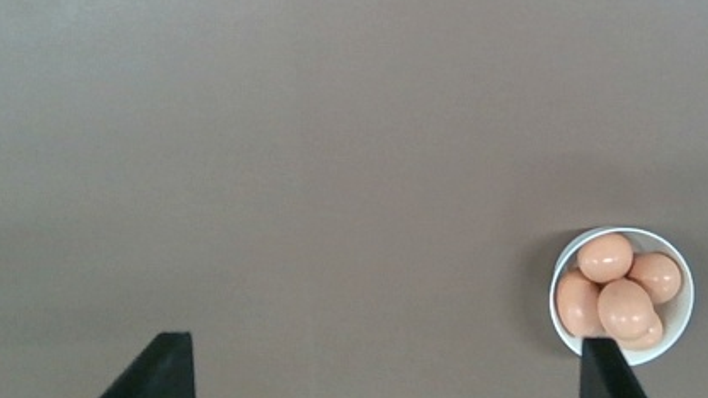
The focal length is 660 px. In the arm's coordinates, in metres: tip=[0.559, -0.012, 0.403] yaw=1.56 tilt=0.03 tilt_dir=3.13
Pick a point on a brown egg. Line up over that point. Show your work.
Brown egg: at (654, 271)
Spot straight below the gripper: (419, 142)
Gap right in the picture ≈ 0.190 m
Gap up in the picture ≈ -0.105 m
Picture right, in the arm's axes = (cos(yaw), sin(yaw)) = (cos(1.56), sin(1.56)) = (0.011, 1.000)
Picture up, in the arm's axes = (-sin(yaw), cos(yaw)) = (-1.000, 0.011)
Move = gap right · picture right + gap up · picture up = 0.190 · (0.011, 1.000) + (-0.105) · (-1.000, 0.011) = (0.107, 0.189) m
New position = tip + move = (0.559, -0.012) + (0.107, 0.189) = (0.666, 0.177) m
Length of the move = √(0.107² + 0.189²) = 0.217 m
Lined up to begin with (within 0.02 m)? 0.217 ≥ 0.02, so no
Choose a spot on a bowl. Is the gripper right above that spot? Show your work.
Bowl: at (676, 312)
Spot straight below the gripper: (419, 142)
Gap right in the picture ≈ 0.211 m
Gap up in the picture ≈ -0.142 m
Picture right, in the arm's axes = (cos(yaw), sin(yaw)) = (cos(1.56), sin(1.56)) = (0.011, 1.000)
Picture up, in the arm's axes = (-sin(yaw), cos(yaw)) = (-1.000, 0.011)
Move = gap right · picture right + gap up · picture up = 0.211 · (0.011, 1.000) + (-0.142) · (-1.000, 0.011) = (0.144, 0.209) m
New position = tip + move = (0.559, -0.012) + (0.144, 0.209) = (0.703, 0.197) m
Length of the move = √(0.144² + 0.209²) = 0.254 m
Lined up (within 0.02 m)? 0.254 ≥ 0.02, so no
